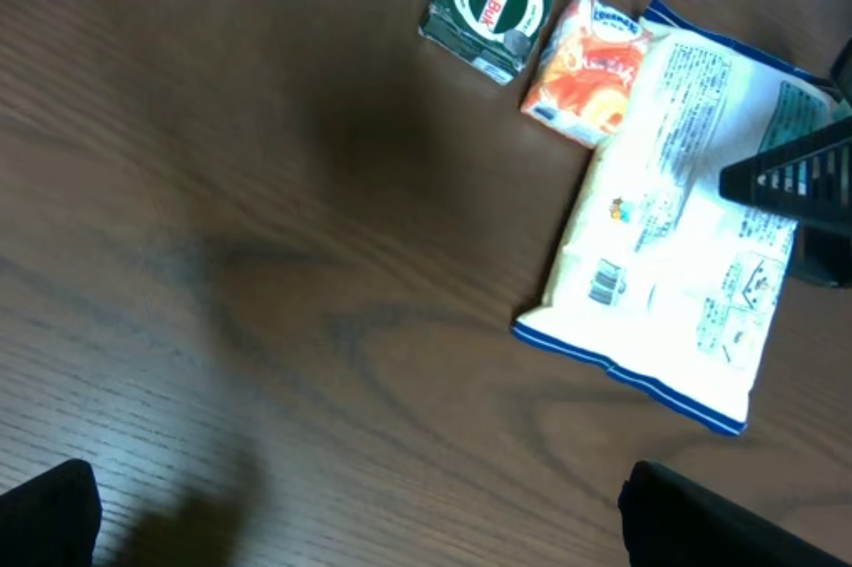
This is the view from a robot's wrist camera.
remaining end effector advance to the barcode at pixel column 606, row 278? The barcode at pixel column 606, row 278: 20.1 cm.
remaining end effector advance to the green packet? The green packet: 25.5 cm.
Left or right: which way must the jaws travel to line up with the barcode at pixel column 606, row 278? Right, that's it.
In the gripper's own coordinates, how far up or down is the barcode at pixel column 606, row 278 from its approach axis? Move 4.6 cm down.
